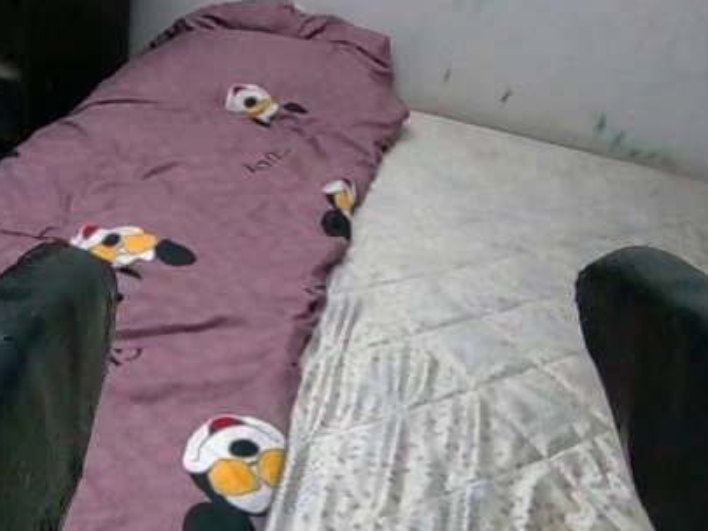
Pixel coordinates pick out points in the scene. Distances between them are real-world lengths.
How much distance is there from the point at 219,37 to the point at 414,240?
56.9 centimetres

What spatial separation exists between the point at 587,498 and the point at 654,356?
58.1 cm

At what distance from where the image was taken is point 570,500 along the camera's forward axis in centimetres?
61.1

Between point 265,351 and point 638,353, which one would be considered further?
point 265,351

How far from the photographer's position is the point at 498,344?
77.4 cm

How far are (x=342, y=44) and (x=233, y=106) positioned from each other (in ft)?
0.885

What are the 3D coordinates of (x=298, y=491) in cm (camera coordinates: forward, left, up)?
(56.2, 4.4, -17.7)

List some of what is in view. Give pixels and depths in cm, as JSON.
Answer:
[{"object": "bare mattress", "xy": [509, 395], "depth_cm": 70.8}]

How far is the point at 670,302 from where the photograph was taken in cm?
8.5

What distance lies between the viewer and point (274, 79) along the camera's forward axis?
116.7 cm

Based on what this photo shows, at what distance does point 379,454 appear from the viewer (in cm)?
61.0

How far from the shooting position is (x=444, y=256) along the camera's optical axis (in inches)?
35.79

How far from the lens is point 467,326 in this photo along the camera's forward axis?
0.791m

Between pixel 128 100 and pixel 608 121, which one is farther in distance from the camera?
pixel 608 121

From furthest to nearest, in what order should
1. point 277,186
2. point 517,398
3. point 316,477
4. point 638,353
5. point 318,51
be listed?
1. point 318,51
2. point 277,186
3. point 517,398
4. point 316,477
5. point 638,353

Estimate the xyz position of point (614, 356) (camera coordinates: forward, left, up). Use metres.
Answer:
(0.099, -0.035, -0.012)

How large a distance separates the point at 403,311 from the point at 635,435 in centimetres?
70.1

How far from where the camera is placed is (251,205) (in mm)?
871
